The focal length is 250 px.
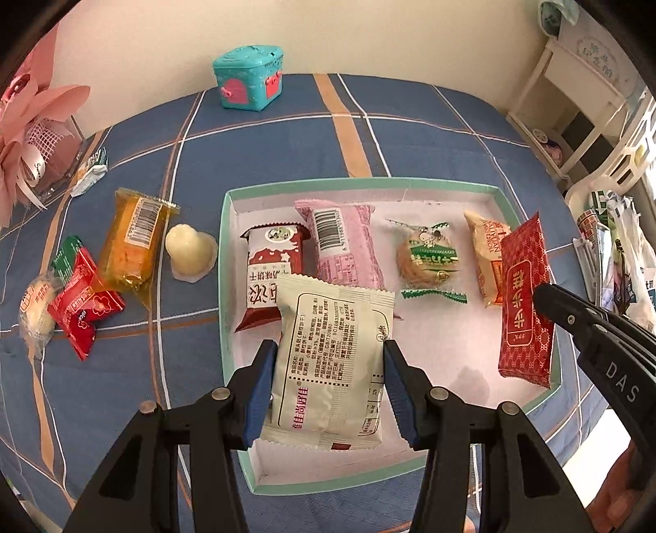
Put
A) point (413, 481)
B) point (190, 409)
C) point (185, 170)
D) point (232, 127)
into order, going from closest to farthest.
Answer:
1. point (190, 409)
2. point (413, 481)
3. point (185, 170)
4. point (232, 127)

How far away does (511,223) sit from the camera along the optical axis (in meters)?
0.224

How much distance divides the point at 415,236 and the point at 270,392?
0.163 m

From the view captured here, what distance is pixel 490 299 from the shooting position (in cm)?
18.7

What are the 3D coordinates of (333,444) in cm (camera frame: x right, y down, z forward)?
(0.3, 7.9, 10.4)

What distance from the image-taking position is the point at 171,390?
0.527ft

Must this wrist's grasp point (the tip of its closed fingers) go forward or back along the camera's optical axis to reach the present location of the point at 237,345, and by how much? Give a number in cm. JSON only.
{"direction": "forward", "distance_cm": 4.3}

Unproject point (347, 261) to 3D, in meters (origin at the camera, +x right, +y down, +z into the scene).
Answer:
(0.014, -0.013, 0.167)

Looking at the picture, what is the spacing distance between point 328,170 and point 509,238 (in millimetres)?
185

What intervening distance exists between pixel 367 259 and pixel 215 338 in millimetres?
129

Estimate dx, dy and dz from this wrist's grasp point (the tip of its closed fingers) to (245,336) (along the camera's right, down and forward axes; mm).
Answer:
(-60, 7, 48)

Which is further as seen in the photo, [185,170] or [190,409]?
[185,170]

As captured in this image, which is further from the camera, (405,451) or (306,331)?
(405,451)

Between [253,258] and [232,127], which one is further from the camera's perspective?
[232,127]

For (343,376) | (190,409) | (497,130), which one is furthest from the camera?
(497,130)

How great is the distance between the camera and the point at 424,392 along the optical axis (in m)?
0.080

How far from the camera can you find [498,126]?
353mm

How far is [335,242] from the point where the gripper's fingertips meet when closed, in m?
0.074

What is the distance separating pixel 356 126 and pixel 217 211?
20.0cm

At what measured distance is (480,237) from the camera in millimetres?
203

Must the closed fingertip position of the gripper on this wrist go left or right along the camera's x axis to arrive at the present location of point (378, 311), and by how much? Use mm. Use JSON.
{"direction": "right", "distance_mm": 26}

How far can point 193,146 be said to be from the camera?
0.810 feet

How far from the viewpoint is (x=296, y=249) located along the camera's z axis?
0.593 ft

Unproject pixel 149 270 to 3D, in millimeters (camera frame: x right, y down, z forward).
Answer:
(-150, -9, 176)

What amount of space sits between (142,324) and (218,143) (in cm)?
21.8

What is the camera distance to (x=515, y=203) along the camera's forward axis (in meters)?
0.267

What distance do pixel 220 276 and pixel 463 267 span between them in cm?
21.3
